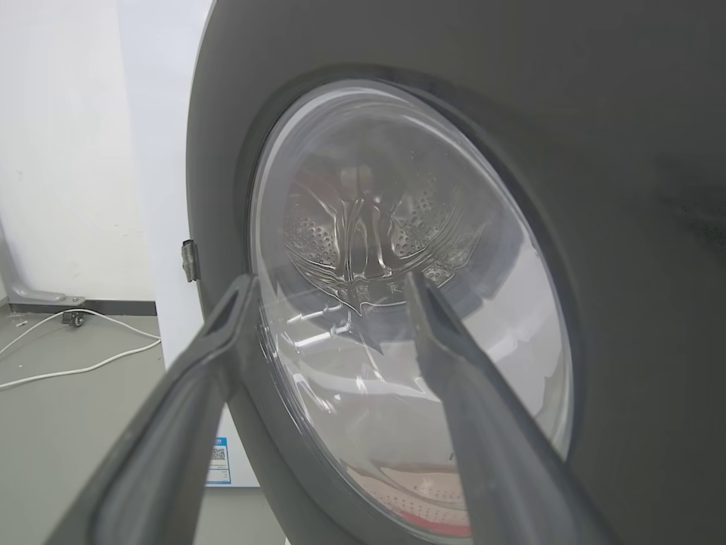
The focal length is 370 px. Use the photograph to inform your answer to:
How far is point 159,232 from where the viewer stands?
0.421 meters

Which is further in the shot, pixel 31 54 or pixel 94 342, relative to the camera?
pixel 94 342

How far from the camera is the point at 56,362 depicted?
2.927ft

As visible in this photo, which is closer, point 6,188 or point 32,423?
point 32,423

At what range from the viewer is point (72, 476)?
62.8cm

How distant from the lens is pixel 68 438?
0.700m

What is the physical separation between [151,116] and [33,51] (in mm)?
789

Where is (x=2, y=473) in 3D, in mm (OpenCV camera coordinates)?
(-655, 368, 616)

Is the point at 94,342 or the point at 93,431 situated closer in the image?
the point at 93,431

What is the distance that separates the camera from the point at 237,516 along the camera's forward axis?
60.0cm

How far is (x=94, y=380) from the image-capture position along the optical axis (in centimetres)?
85.1

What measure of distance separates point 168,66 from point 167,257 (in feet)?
0.691

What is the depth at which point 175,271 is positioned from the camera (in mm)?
442

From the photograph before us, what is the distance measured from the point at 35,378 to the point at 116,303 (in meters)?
0.305

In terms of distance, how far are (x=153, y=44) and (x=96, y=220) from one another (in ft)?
2.742

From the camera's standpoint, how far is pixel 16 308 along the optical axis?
3.394 feet

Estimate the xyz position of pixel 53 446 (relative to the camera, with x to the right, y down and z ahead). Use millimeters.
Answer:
(-604, 342, 679)
